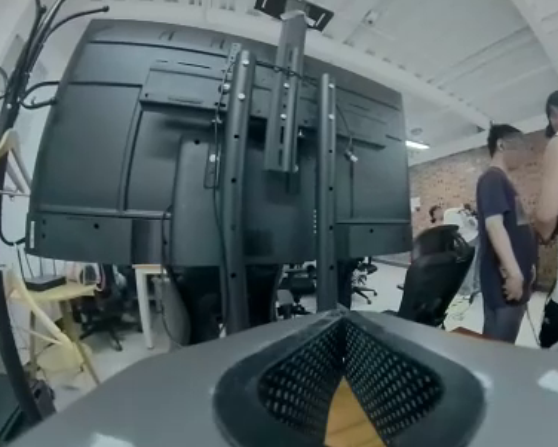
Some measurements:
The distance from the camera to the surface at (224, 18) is 159.1 centimeters.
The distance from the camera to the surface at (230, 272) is 43.4 centimeters.
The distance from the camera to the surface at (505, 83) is 154.1 centimeters.
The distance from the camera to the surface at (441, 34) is 131.8 centimeters.
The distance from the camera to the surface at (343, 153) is 64.1 centimeters.
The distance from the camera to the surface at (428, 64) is 177.1 centimeters.
